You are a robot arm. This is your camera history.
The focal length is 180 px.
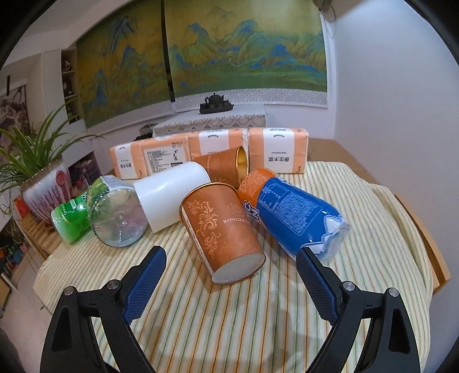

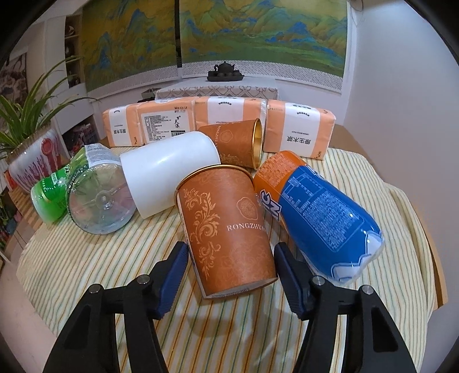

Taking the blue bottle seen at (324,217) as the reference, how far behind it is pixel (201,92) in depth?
About 0.726 m.
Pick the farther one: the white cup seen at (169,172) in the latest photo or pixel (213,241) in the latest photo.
the white cup seen at (169,172) in the latest photo
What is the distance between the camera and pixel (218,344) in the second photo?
It's roughly 0.098 m from the lens.
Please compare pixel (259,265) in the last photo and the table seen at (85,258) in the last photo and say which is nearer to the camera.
Going with pixel (259,265) in the last photo.
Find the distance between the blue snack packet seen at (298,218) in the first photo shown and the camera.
Somewhere near 0.147 m.
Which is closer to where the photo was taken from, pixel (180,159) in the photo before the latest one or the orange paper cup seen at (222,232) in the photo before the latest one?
Pretty sure it's the orange paper cup seen at (222,232) in the photo before the latest one.
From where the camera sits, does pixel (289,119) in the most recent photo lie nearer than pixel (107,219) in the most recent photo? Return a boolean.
False
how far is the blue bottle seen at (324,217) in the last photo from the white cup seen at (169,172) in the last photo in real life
Close to 0.136 m.
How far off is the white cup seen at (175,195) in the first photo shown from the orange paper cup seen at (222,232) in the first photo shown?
Looks like 0.094 m.
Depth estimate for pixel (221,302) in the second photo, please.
0.124 m or so.
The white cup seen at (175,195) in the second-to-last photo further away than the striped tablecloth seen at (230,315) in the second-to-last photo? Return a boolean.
True
